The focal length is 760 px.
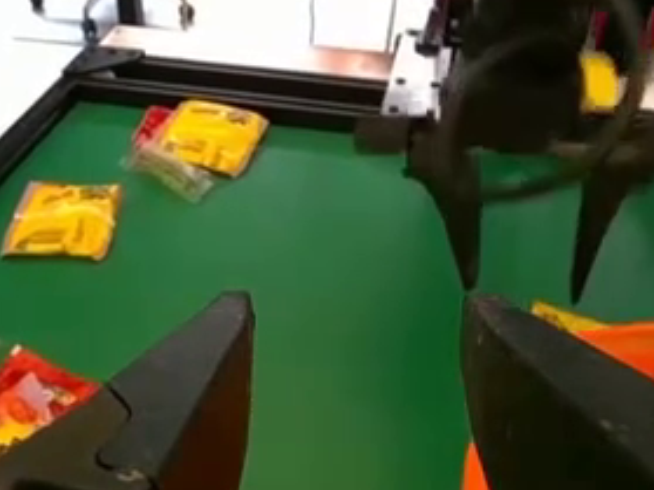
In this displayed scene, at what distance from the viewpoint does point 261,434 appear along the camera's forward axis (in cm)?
40.1

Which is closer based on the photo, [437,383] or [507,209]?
[437,383]

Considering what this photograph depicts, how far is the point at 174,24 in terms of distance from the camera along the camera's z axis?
2.833 m

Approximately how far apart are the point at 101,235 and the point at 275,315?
0.137 meters

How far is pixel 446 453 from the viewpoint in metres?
0.399

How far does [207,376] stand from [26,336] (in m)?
0.405

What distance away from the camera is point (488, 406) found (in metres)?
0.097

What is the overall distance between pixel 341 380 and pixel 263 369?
4.4 cm

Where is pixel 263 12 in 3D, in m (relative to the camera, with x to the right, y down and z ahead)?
(-0.253, -0.922, 2.951)

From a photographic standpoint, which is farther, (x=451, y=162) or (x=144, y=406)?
(x=451, y=162)

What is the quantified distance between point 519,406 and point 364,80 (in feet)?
2.048

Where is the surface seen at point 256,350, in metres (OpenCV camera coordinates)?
(-0.042, 0.061, 0.446)

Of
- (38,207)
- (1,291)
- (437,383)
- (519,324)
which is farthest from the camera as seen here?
(38,207)

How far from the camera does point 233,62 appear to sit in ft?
2.338

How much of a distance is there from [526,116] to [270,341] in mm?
202

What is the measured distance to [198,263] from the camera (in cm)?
50.4

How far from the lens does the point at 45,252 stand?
498 millimetres

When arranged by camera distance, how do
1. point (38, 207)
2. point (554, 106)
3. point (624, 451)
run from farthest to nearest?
1. point (38, 207)
2. point (554, 106)
3. point (624, 451)

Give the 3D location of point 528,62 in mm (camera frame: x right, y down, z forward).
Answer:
(85, -78, 327)

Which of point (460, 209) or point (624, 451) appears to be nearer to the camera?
point (624, 451)

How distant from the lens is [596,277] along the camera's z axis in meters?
0.513

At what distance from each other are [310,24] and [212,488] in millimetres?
2938

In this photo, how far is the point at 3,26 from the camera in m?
2.834
